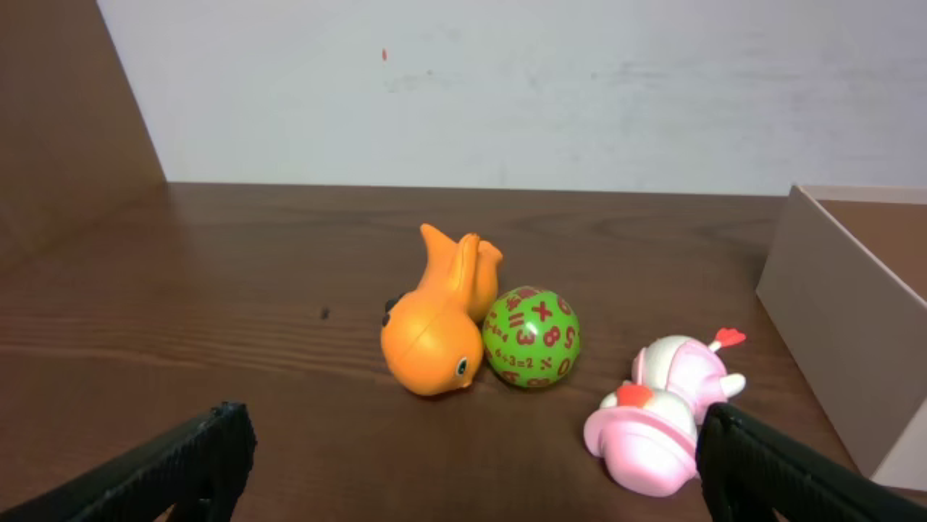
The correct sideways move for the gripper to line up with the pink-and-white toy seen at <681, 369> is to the right.
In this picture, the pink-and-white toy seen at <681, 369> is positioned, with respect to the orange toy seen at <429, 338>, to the right.
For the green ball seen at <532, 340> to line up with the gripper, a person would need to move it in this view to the left.
